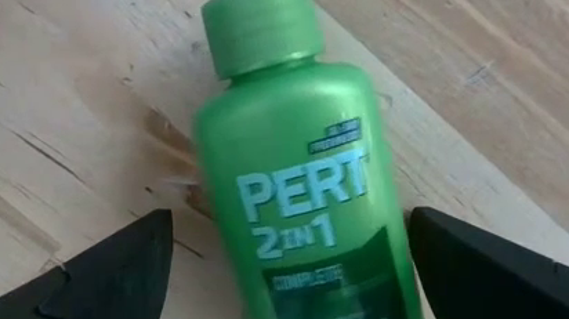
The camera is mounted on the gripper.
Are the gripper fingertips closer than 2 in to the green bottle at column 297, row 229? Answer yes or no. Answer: yes
